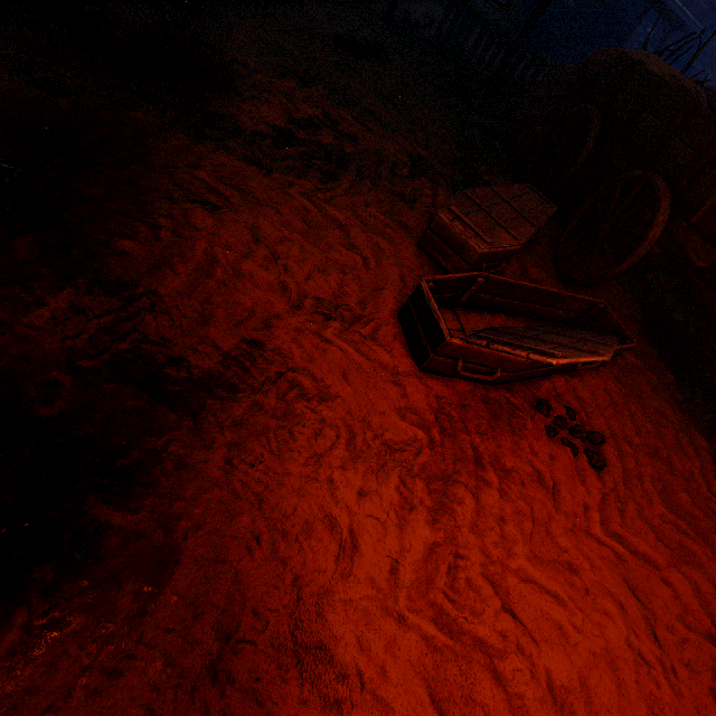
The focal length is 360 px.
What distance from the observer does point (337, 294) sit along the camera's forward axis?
2.41m

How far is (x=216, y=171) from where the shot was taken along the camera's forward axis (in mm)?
2643

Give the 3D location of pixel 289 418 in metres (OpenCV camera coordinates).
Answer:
(-0.34, 0.30, 1.78)

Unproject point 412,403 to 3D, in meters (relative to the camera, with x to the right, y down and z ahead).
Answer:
(0.32, 0.27, 2.14)

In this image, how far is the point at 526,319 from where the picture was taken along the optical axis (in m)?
3.15

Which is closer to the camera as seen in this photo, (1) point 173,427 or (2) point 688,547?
(1) point 173,427

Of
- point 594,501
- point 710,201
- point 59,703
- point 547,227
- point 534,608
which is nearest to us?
point 59,703

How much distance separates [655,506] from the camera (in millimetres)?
2451

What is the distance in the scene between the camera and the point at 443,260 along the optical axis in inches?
118

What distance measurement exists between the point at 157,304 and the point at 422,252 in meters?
2.15

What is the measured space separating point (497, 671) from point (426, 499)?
718 mm

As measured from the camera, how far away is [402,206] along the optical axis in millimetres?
3447

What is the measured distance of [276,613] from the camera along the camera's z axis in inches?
52.4

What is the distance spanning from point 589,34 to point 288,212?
27.1 m

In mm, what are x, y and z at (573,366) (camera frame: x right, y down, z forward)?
(1697, 66, 2820)

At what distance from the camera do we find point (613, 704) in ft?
5.28

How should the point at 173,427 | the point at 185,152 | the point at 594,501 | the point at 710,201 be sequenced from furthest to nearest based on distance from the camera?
1. the point at 710,201
2. the point at 185,152
3. the point at 594,501
4. the point at 173,427

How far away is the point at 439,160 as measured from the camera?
444 cm

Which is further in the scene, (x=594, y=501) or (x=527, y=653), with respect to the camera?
(x=594, y=501)

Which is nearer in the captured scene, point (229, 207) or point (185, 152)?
point (229, 207)

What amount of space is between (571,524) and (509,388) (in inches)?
35.3

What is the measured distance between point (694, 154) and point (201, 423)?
438 cm

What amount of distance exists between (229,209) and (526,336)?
6.98 feet
